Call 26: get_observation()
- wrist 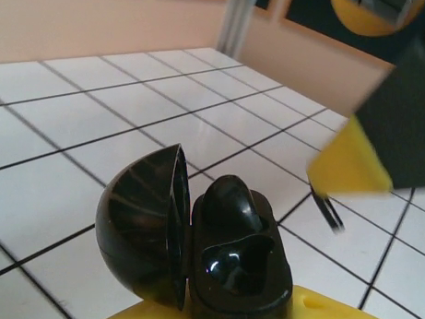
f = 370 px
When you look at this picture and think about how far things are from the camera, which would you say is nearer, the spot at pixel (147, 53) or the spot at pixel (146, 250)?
The spot at pixel (146, 250)
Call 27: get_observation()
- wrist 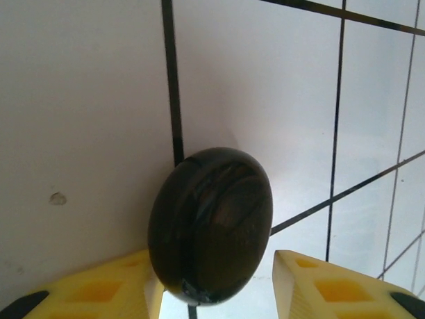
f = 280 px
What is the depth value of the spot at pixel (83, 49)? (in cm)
6.9 centimetres
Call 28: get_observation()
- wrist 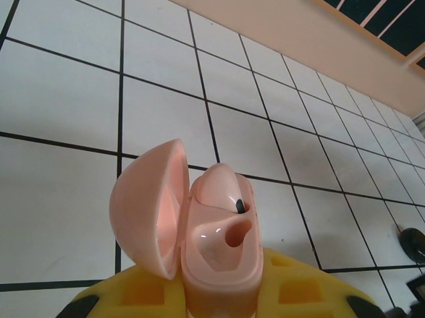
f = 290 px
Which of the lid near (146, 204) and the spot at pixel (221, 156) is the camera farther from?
The spot at pixel (221, 156)
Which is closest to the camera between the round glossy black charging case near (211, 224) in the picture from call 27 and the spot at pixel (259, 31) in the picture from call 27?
The round glossy black charging case near (211, 224) in the picture from call 27
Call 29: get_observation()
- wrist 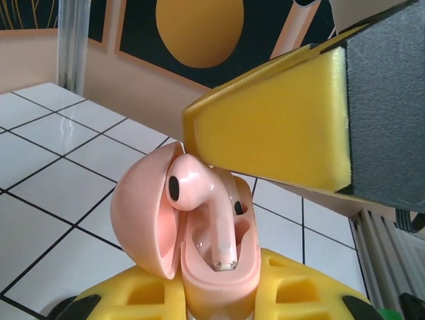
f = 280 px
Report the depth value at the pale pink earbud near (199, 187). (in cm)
7.3 centimetres
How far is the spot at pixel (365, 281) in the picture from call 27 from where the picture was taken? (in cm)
6.7 centimetres
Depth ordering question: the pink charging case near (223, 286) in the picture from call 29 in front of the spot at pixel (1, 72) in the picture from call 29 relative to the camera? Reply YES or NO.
YES
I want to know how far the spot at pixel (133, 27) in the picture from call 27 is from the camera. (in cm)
7.6 centimetres
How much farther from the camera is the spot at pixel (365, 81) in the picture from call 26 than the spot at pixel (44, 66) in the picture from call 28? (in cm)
45.4 centimetres
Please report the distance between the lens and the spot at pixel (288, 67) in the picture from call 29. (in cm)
6.8 centimetres
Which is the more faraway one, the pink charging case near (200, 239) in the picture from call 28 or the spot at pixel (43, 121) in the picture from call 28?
The spot at pixel (43, 121) in the picture from call 28
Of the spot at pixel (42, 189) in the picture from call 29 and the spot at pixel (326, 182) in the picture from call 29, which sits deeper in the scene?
The spot at pixel (42, 189) in the picture from call 29
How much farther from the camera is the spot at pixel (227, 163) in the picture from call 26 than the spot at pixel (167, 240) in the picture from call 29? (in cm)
35.6 centimetres
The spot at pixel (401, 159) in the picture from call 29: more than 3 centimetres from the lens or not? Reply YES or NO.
YES
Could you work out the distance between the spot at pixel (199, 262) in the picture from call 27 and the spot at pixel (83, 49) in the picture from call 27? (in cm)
6.2 centimetres
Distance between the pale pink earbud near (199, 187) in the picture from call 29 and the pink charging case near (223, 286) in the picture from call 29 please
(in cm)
2.5 centimetres
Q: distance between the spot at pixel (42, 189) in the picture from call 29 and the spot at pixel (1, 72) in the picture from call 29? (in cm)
28.3 centimetres
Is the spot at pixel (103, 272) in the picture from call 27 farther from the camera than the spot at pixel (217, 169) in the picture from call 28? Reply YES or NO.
NO
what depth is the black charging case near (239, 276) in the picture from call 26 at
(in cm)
7.4 centimetres
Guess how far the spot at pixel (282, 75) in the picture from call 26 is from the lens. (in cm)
79.9 centimetres
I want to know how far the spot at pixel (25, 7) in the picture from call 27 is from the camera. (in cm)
6.1 centimetres
